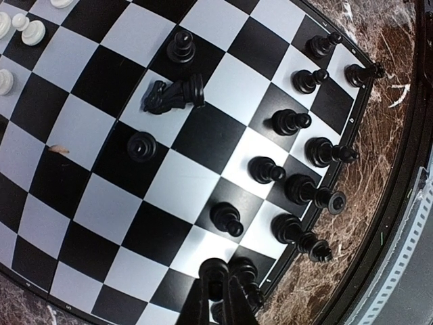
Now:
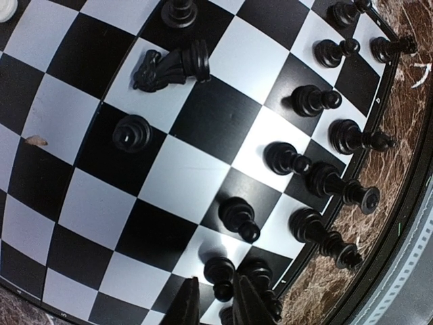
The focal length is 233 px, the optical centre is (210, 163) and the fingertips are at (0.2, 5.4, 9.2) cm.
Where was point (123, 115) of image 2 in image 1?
[135, 131]
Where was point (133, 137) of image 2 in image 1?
[144, 149]
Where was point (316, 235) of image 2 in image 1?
[294, 235]
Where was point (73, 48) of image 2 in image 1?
[94, 74]
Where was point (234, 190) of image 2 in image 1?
[223, 196]
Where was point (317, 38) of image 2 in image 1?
[295, 69]
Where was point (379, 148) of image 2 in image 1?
[345, 160]
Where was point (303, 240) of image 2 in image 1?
[283, 240]
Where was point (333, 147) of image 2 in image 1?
[309, 161]
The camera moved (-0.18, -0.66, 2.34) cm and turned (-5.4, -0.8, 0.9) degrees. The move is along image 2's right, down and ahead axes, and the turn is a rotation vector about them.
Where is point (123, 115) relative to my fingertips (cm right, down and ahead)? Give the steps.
In image 1: (135, 131)
Lens distortion: small
With the camera's turn undone = (135, 131) rotated by (5.4, 0.8, -0.9) degrees = (137, 110)
Parallax in x = 137 - 123 = 14 px
Pixels from centre = 137 - 210 = -73 px
Depth = (focal length * move right - pixels from centre * move ahead) / parallax = (233 * (-0.18) - (-73) * 2.34) / 14 = (-41.94 - (-170.82)) / 14 = 128.88 / 14 = 9.2 cm
Right of the camera: about -3.7 cm
Down from the camera: about -2.0 cm
From the fingertips = (right, down, depth) - fingertips = (-3.7, -2.0, 9.2) - (0.2, 5.4, 9.2) = (-3.9, -7.4, 0.0) cm
Is that point where the fingertips would close? no
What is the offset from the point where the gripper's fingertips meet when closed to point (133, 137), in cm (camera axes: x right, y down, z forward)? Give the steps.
In image 1: (144, 149)
Lens distortion: too large to triangulate
Depth by eye: about 7.4 cm
Right of the camera: about -2.6 cm
Down from the camera: about -0.8 cm
From the fingertips = (right, down, depth) - fingertips = (-2.6, -0.8, 7.4) - (0.2, 5.4, 9.2) = (-2.8, -6.2, -1.8) cm
Is that point where the fingertips would close? no
